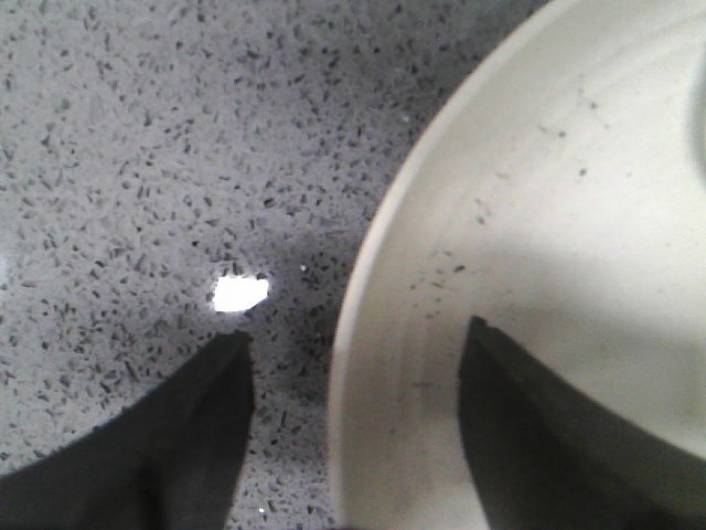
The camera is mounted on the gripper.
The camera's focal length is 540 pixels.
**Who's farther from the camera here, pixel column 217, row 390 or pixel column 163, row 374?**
pixel column 163, row 374

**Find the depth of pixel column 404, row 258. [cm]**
12.8

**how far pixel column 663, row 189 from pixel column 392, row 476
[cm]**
9.1

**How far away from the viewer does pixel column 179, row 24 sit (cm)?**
12.9

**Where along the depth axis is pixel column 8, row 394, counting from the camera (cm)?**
14.1

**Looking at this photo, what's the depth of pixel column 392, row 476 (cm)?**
13.1

